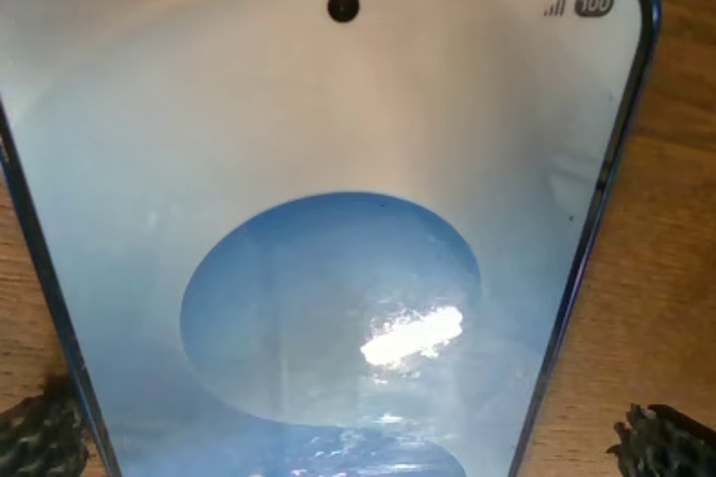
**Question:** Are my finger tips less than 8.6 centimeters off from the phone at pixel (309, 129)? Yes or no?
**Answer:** yes

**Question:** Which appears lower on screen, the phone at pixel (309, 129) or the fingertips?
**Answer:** the fingertips

